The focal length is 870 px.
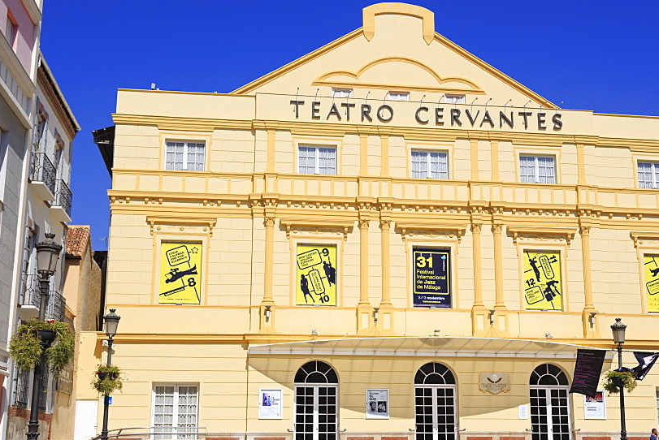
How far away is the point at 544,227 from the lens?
31126 millimetres

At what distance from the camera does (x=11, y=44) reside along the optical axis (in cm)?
2187

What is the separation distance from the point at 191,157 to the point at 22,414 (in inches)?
441

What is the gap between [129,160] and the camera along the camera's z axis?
99.5 feet

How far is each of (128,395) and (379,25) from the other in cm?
1601

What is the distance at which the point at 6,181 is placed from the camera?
2144 centimetres

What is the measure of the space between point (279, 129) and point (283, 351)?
26.0ft

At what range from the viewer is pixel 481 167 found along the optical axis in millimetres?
31509

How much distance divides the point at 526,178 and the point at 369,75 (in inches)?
273

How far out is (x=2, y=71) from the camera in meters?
20.8

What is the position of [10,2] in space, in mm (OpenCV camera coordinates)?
(-7765, -5321, 21588)

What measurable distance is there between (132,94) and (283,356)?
10.6 metres

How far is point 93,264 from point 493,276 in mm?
15373

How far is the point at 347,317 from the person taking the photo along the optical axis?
29655 mm

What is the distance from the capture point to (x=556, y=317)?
99.7 ft

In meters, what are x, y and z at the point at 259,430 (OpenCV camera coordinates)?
(-2.27, 6.85, 28.31)

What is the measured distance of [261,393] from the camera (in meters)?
28.6

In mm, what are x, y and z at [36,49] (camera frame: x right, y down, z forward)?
(-7750, -4511, 23421)
